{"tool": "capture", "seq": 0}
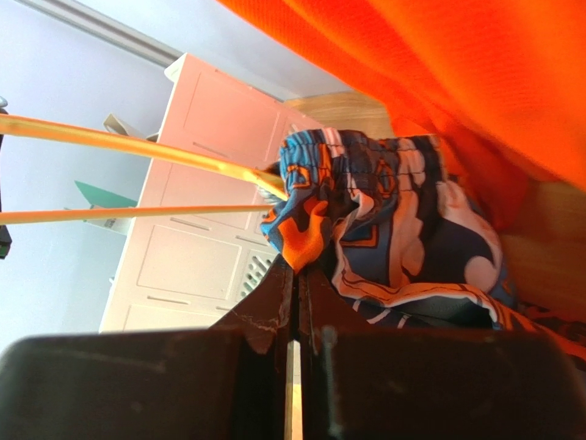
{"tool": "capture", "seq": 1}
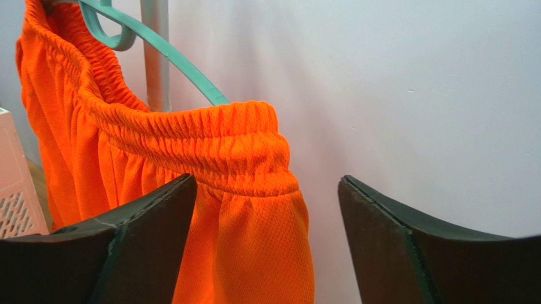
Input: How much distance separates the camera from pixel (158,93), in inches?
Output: Pixel (158,93) sits about 9.4 inches away.
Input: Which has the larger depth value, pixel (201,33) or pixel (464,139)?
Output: pixel (201,33)
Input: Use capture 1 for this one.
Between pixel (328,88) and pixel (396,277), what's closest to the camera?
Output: pixel (396,277)
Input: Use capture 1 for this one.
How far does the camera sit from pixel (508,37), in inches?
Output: About 6.8 inches.
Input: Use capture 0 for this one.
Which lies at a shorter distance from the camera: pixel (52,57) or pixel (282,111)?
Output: Should be pixel (282,111).
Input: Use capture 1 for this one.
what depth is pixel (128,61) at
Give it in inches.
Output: I'd say 13.9 inches.
